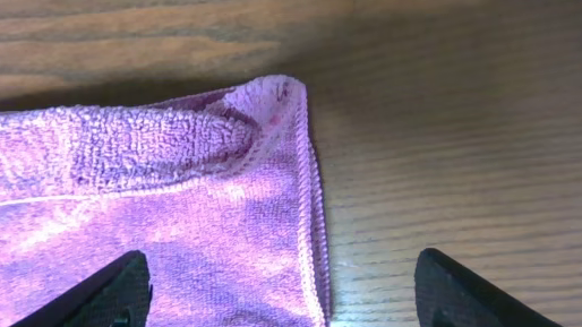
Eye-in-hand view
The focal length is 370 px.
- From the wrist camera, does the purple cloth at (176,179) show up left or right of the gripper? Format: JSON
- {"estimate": "left"}
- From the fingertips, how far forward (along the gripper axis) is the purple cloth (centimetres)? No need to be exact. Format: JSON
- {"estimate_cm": 7}
